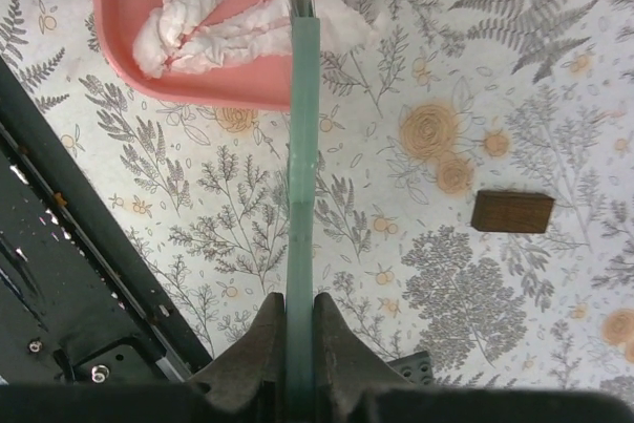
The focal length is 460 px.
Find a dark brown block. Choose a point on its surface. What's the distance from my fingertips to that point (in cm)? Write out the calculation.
Where the fingertips would meet: pixel (299, 299), depth ~ 14.9 cm
Dark brown block: pixel (509, 212), depth ~ 35.3 cm
Ahead = object depth - fingertip depth = 35.3 - 14.9 = 20.4 cm
Right of the fingertips ~ 16.2 cm
Down from the fingertips ~ -4.2 cm
Straight-line distance = sqrt(ahead**2 + right**2 + down**2) = sqrt(20.4**2 + 16.2**2 + (-4.2)**2) = 26.4 cm
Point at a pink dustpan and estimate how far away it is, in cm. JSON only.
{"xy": [250, 86], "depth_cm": 29.7}
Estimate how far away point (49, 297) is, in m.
0.345
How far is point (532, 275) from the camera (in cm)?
39.4
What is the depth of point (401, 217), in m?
0.359
